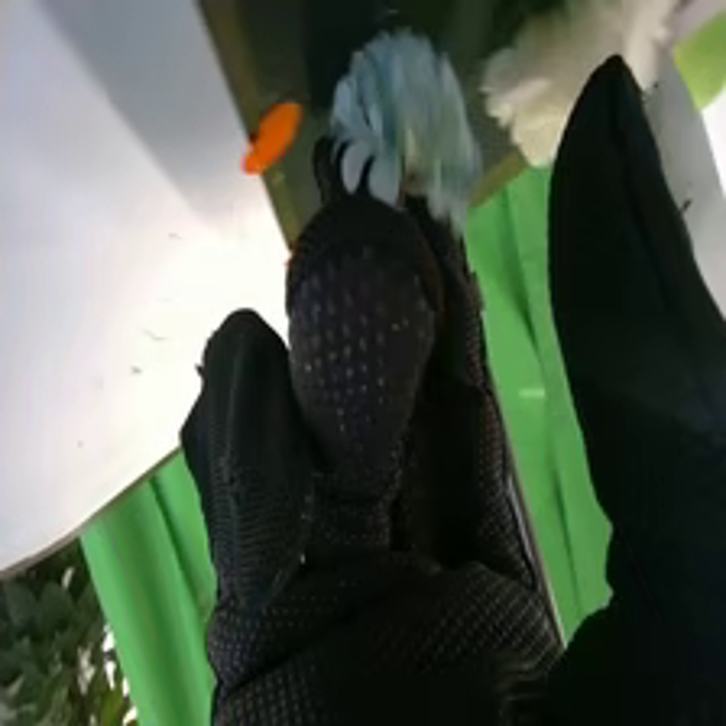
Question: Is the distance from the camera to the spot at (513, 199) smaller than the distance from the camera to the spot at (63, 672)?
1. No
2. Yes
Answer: 2

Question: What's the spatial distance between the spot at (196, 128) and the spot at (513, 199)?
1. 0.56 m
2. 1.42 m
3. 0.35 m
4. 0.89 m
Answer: 2

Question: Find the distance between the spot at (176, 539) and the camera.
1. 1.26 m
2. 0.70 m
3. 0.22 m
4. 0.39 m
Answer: 1

